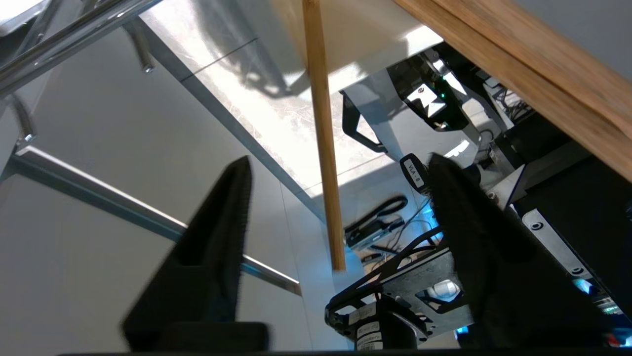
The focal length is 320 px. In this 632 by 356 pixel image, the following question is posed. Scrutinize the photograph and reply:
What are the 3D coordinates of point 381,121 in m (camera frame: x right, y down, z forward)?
(0.143, -0.132, 0.674)

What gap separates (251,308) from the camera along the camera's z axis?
54.6 cm

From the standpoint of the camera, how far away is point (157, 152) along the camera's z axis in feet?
1.623

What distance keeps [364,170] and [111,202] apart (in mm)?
987

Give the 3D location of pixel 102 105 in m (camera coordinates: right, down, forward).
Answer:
(-0.286, -0.108, 0.435)

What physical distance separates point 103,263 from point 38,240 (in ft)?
0.206

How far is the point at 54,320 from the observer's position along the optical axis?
0.911 ft

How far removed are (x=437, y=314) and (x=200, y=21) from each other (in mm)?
674

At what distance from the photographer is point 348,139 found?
3.611 ft

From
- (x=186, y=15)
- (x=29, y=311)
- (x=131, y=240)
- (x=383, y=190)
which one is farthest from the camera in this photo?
(x=383, y=190)

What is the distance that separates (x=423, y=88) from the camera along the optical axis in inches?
25.60

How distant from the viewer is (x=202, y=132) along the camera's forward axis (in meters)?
0.652

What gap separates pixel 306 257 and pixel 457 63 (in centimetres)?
61.4

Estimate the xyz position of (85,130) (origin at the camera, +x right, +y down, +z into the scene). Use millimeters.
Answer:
(-281, -68, 395)

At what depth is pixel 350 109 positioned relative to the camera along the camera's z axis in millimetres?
661

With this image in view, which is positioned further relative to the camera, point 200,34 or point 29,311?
point 200,34

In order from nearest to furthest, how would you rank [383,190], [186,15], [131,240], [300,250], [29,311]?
1. [29,311]
2. [131,240]
3. [186,15]
4. [300,250]
5. [383,190]

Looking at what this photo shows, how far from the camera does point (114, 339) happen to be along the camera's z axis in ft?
1.035

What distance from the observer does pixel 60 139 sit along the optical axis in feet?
1.187

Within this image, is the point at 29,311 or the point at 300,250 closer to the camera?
the point at 29,311

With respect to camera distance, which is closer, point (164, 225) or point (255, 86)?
point (164, 225)

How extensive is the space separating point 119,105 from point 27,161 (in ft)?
0.555

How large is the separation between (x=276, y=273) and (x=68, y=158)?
1.465 ft
